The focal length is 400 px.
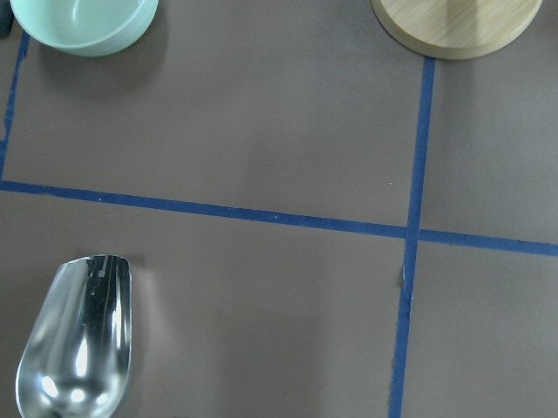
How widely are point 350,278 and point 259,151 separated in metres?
0.14

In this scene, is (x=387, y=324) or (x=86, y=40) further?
(x=86, y=40)

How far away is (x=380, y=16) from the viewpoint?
1.189 ft

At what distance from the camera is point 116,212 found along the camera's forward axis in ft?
1.25

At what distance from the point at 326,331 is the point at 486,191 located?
0.18m

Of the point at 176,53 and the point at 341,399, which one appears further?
the point at 176,53

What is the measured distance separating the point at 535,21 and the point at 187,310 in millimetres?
401

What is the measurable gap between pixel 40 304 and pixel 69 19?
27.5 cm

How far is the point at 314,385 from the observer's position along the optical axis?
13.52 inches

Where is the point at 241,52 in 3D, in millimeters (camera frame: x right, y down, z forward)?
(-37, -147, 382)

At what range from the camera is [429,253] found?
0.34 meters

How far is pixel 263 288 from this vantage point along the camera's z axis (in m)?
0.36

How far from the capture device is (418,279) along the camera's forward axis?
1.122 ft

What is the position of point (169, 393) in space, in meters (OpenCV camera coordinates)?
(-0.098, 0.165, 0.357)

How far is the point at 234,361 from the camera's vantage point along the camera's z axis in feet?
1.16

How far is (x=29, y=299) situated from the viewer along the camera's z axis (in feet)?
1.25

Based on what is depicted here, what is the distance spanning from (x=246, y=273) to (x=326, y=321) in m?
0.08

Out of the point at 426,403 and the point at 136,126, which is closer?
the point at 426,403

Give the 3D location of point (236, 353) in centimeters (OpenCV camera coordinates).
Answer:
(-3.8, 12.9, 35.4)

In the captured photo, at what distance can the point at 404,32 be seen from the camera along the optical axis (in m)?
0.35

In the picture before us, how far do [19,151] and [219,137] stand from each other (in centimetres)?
20.4
